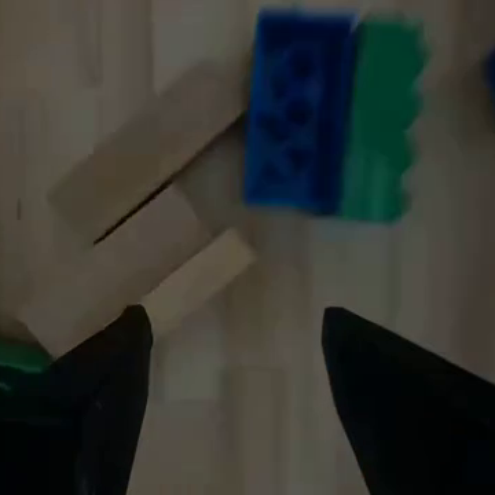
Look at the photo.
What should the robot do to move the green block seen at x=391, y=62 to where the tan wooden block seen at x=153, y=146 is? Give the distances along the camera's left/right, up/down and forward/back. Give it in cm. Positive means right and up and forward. -7.6, -2.1, 2.0
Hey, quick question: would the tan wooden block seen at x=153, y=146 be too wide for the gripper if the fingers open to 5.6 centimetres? No
